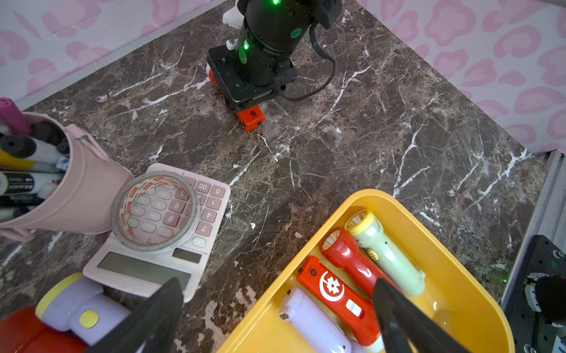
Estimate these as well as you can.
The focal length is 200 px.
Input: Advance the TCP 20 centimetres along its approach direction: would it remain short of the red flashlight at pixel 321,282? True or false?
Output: False.
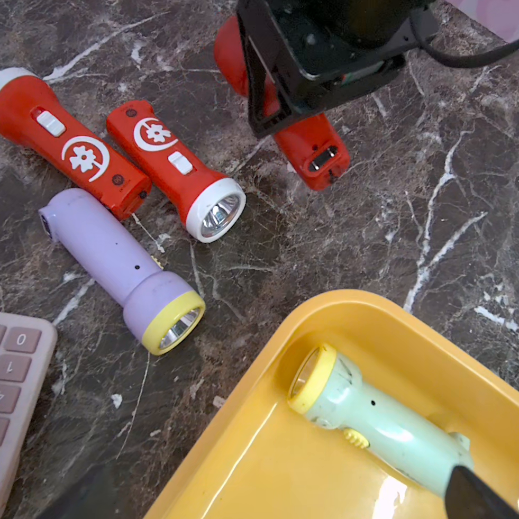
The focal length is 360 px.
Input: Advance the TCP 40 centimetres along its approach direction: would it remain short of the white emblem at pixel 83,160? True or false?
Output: False.
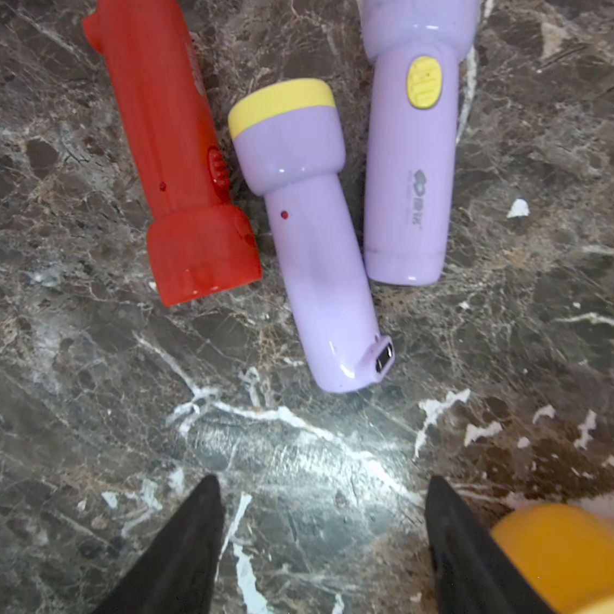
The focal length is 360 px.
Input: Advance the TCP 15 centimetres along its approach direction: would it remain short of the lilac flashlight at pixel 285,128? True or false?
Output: False.
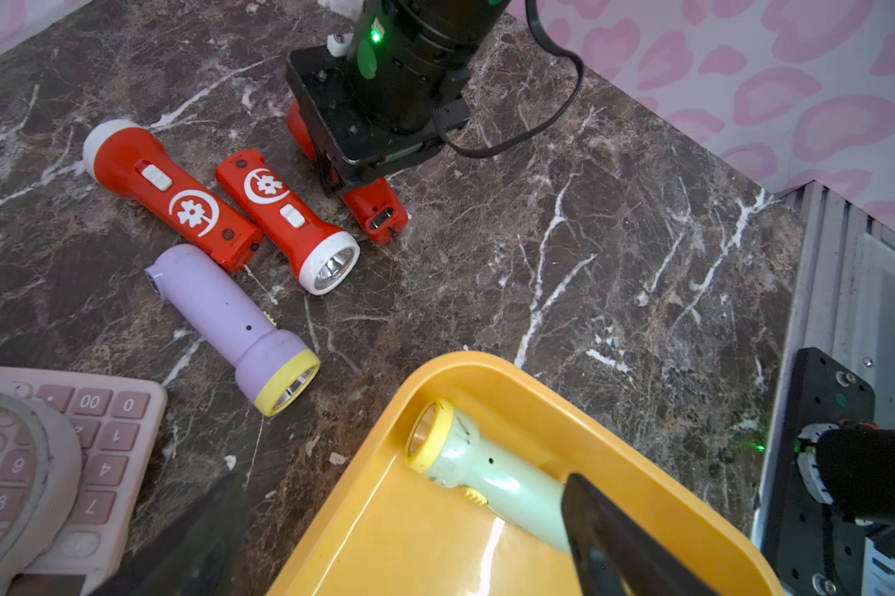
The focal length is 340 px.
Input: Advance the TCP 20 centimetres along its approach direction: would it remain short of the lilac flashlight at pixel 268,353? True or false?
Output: False.
